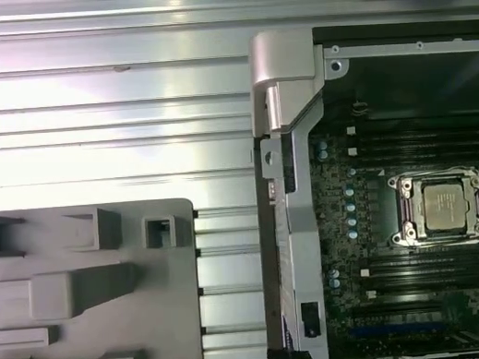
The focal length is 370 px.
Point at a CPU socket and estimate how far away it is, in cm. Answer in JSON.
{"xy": [439, 202], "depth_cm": 35.4}
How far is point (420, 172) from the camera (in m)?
0.361
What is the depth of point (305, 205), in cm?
22.2
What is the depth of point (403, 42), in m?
0.213
